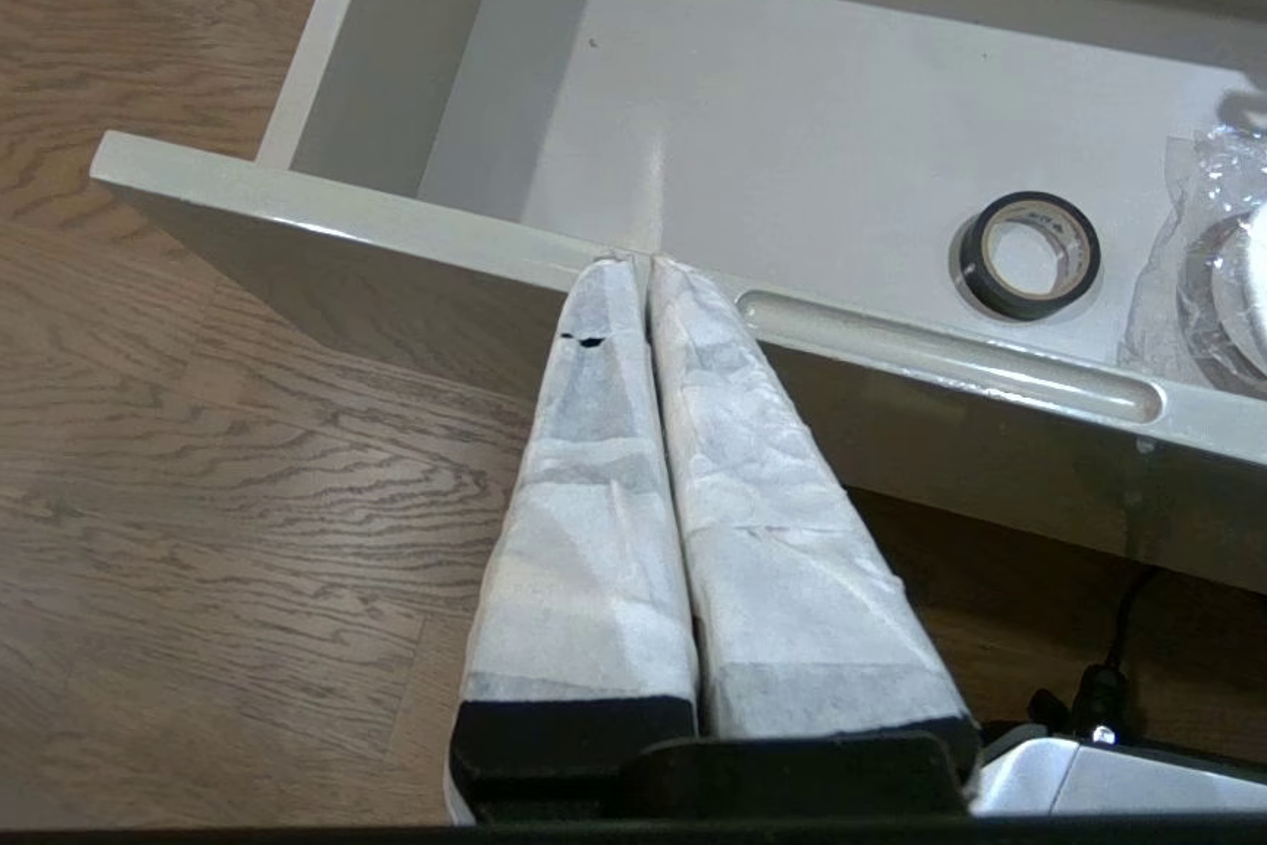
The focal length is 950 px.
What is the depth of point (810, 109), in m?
0.532
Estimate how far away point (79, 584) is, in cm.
89.2
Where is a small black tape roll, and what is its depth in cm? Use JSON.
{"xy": [1041, 211], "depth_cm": 49.3}
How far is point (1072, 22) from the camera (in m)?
0.530
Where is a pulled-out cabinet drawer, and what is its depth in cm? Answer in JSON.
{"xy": [623, 65], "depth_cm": 55.0}
